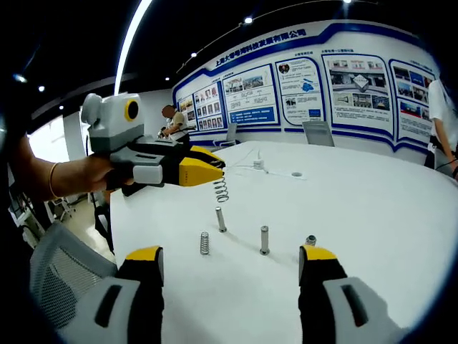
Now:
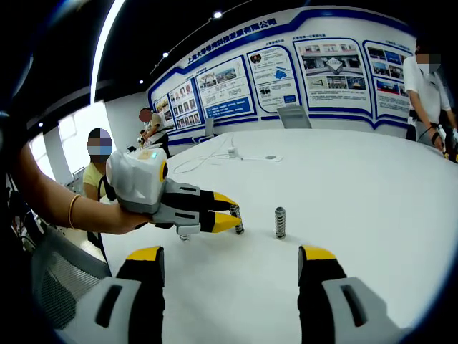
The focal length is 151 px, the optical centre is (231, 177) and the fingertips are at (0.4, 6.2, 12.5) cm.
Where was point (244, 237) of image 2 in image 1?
[268, 258]
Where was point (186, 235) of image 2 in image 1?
[207, 249]
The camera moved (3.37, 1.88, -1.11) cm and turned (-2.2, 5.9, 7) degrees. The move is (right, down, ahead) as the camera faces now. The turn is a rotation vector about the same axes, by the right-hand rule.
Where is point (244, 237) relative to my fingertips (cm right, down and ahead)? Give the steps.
Same point in image 1: (268, 258)
Lens distortion: too large to triangulate
Depth ≈ 24.2 cm
Right of the camera ≈ 2.2 cm
Down from the camera ≈ 10.2 cm
From the fingertips = (right, down, depth) − fingertips = (2.2, 10.2, 24.2) − (0.4, 6.2, 12.5) = (1.8, 4.0, 11.7) cm
Would closing now pinch that exact spot? no
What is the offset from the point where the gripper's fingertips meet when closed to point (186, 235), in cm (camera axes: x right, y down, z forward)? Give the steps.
Same point in image 1: (207, 249)
Lens distortion: too large to triangulate
Depth ≈ 26.9 cm
Right of the camera ≈ -8.8 cm
Down from the camera ≈ 11.2 cm
From the fingertips = (right, down, depth) − fingertips = (-8.8, 11.2, 26.9) − (0.4, 6.2, 12.5) = (-9.2, 5.0, 14.4) cm
Would closing now pinch that exact spot? no
